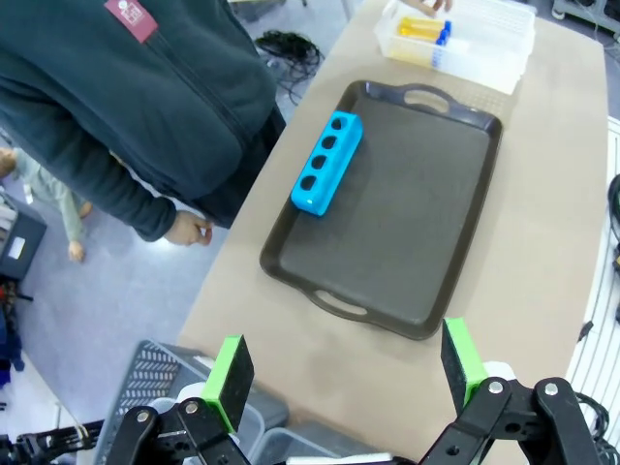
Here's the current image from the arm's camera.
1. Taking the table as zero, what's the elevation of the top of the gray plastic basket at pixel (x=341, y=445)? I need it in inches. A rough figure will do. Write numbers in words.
Four inches
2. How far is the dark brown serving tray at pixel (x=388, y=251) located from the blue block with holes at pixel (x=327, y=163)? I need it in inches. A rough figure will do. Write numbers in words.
Six inches
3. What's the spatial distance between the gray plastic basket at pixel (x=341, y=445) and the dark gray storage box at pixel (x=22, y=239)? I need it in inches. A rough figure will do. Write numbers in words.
One hundred six inches
